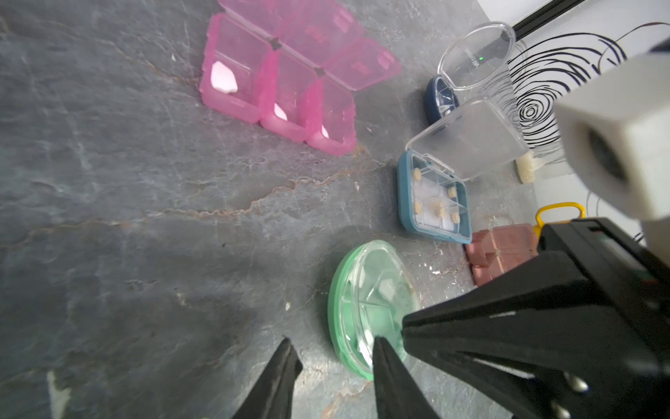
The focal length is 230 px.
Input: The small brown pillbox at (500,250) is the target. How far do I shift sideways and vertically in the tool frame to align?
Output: right: 0.199 m, down: 0.075 m
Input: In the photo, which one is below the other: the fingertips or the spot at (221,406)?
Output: the spot at (221,406)
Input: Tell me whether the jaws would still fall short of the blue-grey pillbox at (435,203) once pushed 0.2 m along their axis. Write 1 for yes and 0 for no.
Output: 0
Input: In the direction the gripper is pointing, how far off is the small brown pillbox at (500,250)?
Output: about 0.165 m
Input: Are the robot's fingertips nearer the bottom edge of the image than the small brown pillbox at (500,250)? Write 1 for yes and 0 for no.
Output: 1
